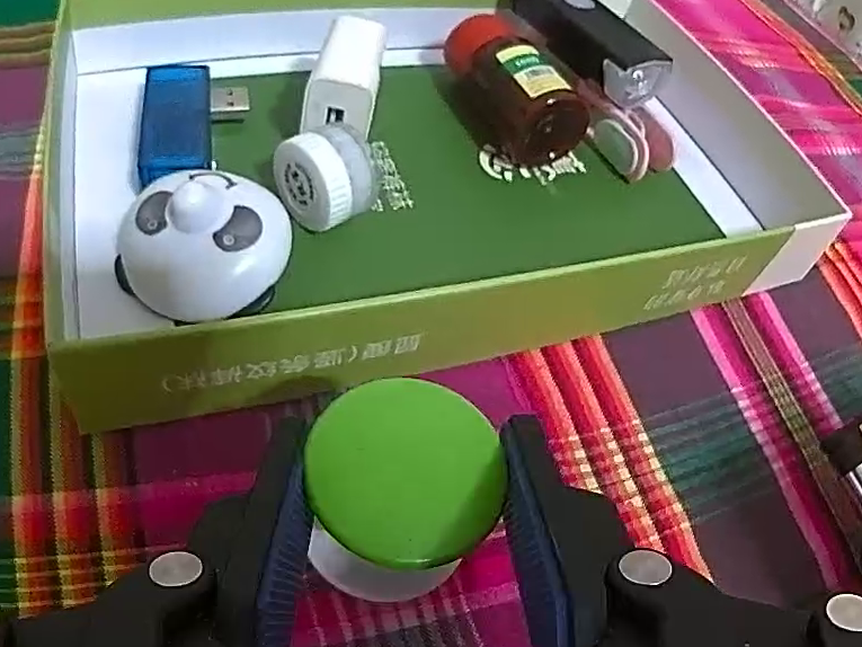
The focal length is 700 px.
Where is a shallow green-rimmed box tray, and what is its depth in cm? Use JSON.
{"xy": [123, 368], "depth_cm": 12.9}
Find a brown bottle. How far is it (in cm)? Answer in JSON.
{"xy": [517, 98], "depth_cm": 21.5}
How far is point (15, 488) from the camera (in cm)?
13.3
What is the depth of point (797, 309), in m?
0.22
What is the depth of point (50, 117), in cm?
16.0
